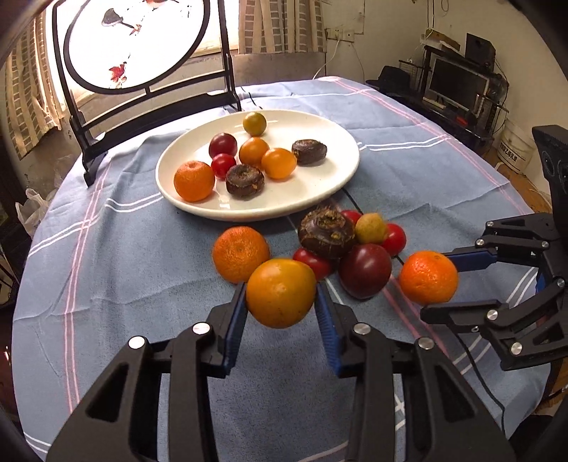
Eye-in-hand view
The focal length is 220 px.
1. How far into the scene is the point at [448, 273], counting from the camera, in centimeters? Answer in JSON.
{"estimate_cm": 10.6}
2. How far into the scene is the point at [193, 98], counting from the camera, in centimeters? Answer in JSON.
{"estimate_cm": 36.3}
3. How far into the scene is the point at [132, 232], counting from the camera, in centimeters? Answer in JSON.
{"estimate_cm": 20.7}
